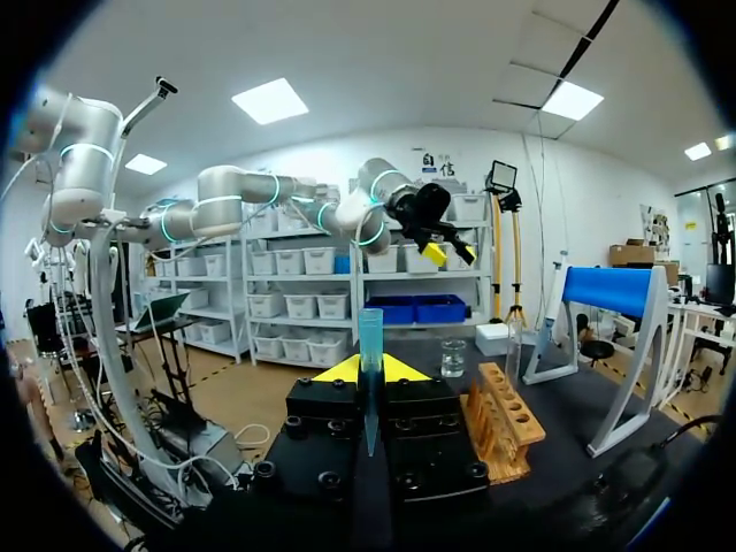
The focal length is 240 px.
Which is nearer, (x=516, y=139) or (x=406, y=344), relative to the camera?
(x=406, y=344)

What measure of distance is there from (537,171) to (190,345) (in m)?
5.081

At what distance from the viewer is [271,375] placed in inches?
80.54

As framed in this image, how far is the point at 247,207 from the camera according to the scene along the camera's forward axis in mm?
2313

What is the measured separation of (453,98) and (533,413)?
2.536m

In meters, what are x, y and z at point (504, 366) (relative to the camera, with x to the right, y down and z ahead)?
(0.356, 0.262, 0.551)

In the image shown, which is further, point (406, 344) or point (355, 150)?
point (355, 150)

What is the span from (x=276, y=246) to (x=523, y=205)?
9.480 ft

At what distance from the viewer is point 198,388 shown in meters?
1.568

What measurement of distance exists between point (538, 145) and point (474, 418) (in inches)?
127.94

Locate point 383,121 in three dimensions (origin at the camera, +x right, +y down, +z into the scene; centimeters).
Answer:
(11.8, -165.3, 235.2)

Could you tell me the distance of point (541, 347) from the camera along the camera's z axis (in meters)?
0.402

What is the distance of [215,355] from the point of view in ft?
7.754

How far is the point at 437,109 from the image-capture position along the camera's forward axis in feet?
6.851

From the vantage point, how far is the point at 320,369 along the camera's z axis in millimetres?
2211

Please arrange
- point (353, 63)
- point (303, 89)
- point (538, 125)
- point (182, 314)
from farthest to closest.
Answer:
point (182, 314), point (538, 125), point (303, 89), point (353, 63)

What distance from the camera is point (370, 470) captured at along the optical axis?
0.827 feet

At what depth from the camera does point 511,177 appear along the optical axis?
1.676 metres

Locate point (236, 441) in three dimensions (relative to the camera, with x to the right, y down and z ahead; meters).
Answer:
(-0.839, 1.055, 1.033)

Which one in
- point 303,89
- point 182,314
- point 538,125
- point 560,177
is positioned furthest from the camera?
point 182,314

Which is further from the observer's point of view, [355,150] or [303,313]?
[355,150]

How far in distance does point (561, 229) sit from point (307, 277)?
2884 mm

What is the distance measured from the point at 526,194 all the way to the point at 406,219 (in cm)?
258.3
